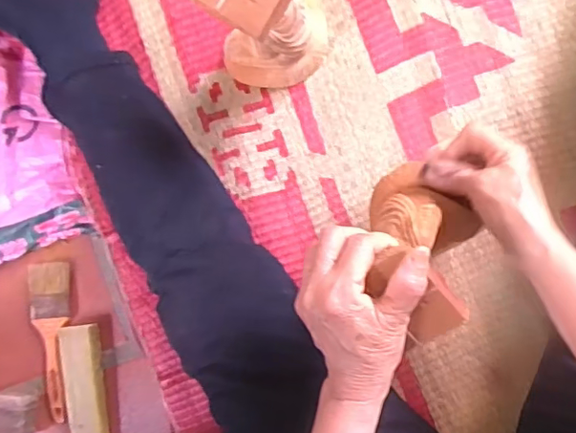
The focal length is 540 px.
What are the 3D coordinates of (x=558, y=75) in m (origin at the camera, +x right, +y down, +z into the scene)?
(0.276, -0.142, 0.525)

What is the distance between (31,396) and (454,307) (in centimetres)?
50.6

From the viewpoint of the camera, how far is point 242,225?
54.8 cm

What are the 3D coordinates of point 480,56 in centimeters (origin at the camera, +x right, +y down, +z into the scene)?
(20.3, -16.2, 55.1)

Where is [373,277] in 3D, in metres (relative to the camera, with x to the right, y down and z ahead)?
(0.061, 0.043, 0.363)

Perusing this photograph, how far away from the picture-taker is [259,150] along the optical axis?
605 mm

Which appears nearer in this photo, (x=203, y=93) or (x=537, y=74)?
(x=537, y=74)

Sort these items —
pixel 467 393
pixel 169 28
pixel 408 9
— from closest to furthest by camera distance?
pixel 467 393
pixel 408 9
pixel 169 28

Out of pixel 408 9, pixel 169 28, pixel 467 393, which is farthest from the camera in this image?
pixel 169 28

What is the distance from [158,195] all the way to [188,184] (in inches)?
1.15

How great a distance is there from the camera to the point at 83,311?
642 millimetres

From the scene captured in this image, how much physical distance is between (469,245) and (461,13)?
0.779ft

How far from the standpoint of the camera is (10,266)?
66.5cm

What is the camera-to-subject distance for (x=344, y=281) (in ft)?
1.160

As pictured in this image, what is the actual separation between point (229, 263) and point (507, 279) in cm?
27.7

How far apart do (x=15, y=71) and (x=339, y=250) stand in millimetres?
488

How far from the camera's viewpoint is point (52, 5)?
619 mm

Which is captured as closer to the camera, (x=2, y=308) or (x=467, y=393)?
(x=467, y=393)

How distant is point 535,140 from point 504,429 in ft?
0.980

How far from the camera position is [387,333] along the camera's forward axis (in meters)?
0.352

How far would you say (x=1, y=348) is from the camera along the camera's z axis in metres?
0.701

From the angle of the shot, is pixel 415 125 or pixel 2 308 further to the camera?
pixel 2 308

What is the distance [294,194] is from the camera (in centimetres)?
59.2
